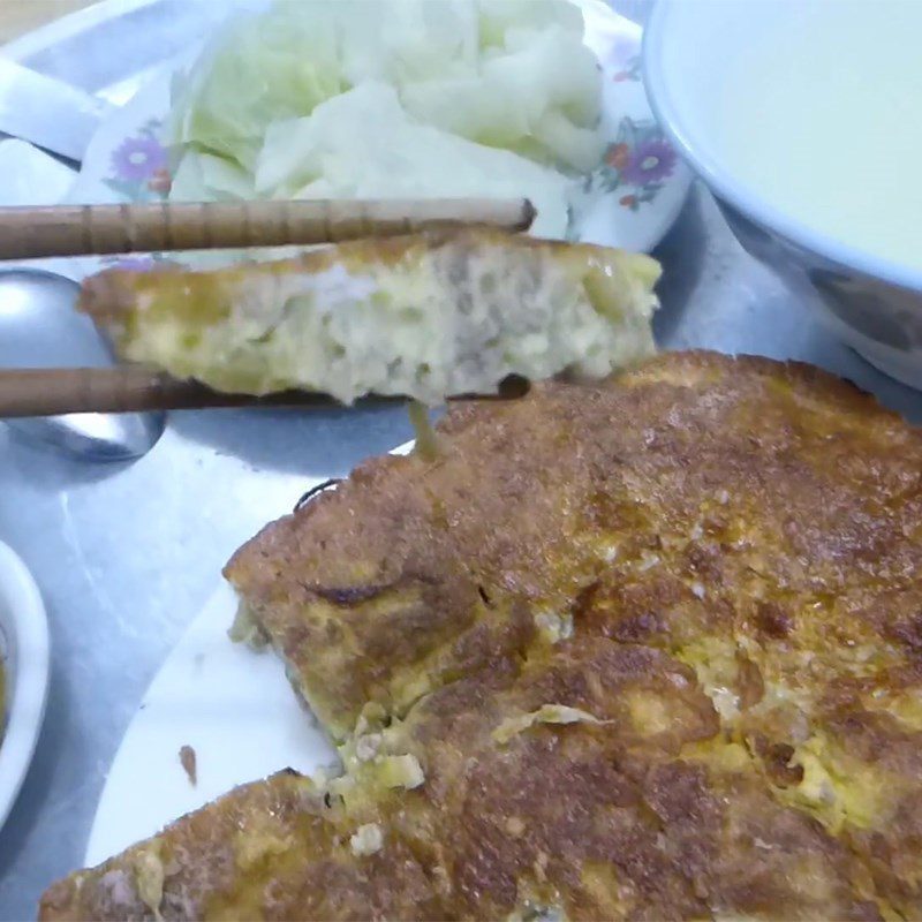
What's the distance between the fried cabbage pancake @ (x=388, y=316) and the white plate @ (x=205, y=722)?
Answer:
9 cm
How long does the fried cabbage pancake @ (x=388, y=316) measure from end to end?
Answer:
8 cm
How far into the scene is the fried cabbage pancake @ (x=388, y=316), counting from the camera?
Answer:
26 cm
